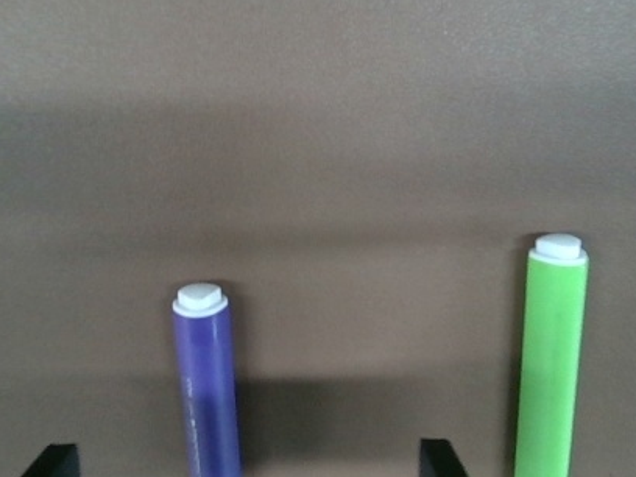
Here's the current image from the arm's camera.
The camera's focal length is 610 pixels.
**Question:** How far apart, point to point, are pixel (21, 381) and pixel (560, 111), in centimeters? Roughly is fine.
**Answer:** The Euclidean distance from pixel (21, 381) to pixel (560, 111) measures 17cm.

**Question:** Find the distance between the purple pen at (211, 440) and pixel (632, 142). I need it in centimeters. Roughly is fine.
**Answer:** The purple pen at (211, 440) and pixel (632, 142) sit about 15cm from each other.

**Question:** If I'm looking through this camera, how far away is the green pen at (554, 379), in centimeters? Roughly is fine.
**Answer:** The green pen at (554, 379) has a depth from the camera of 18cm.

**Question:** Is pixel (30, 64) out past 8cm from the camera? Return a boolean.
**Answer:** True

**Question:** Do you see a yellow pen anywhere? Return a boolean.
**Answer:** False

